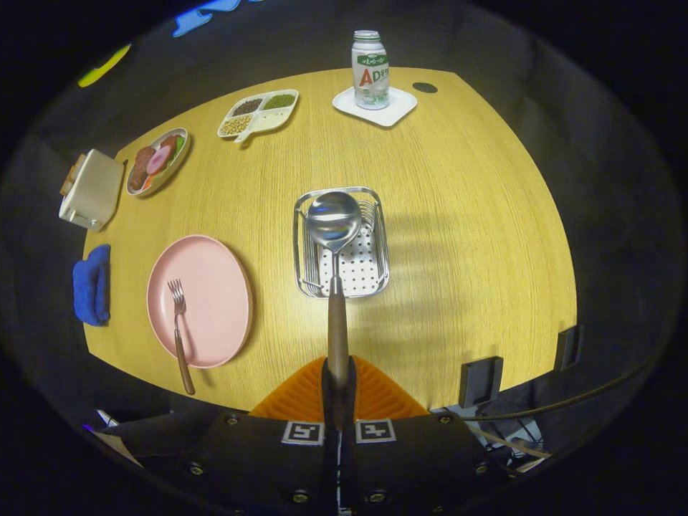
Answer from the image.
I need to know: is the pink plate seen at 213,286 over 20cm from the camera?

Yes

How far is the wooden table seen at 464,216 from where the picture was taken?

About 27.3cm.

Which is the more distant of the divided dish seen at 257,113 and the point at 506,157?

The divided dish seen at 257,113 is the more distant one.

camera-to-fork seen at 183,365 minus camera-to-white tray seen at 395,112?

Estimated -8.5cm.

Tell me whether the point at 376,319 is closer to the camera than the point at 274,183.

Yes

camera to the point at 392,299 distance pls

The depth is 26.1cm.

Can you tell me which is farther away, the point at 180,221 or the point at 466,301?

the point at 180,221

